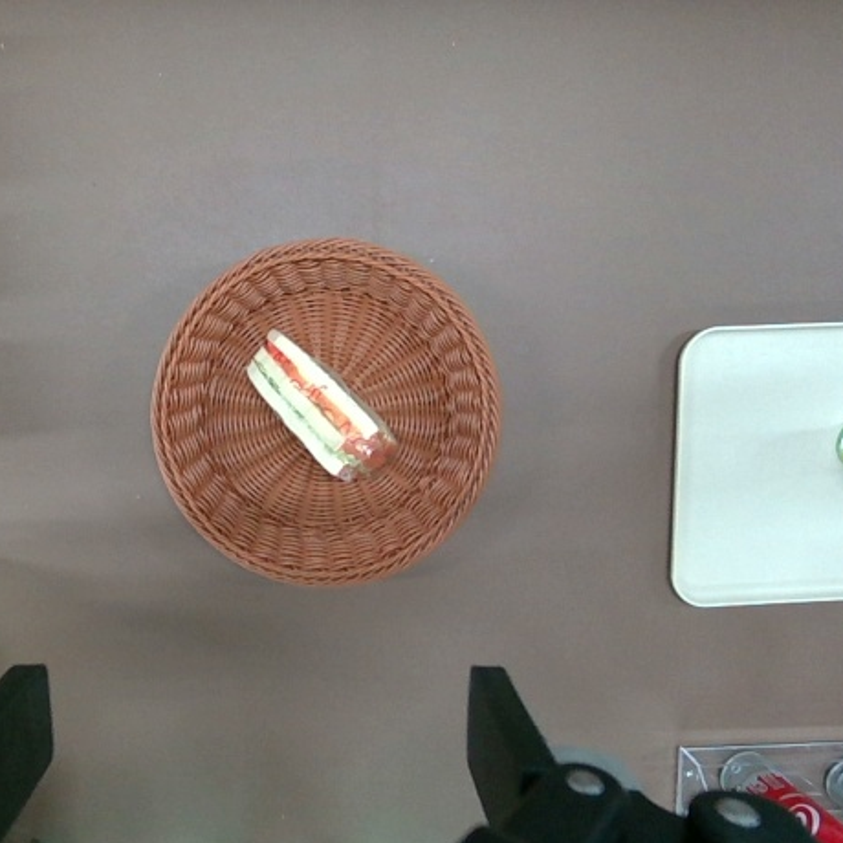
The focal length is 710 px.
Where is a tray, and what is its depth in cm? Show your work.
Location: (752, 475)
Endpoints: (784, 325), (784, 602)
Size in pixels = 602 - 325 = 277 px
True size ~ 25.4 cm
Depth = focal length * true size / size in pixels = 710 * 25.4 / 277 = 65.1 cm
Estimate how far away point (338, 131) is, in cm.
58.8
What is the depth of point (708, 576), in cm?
65.0
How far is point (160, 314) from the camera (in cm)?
60.8
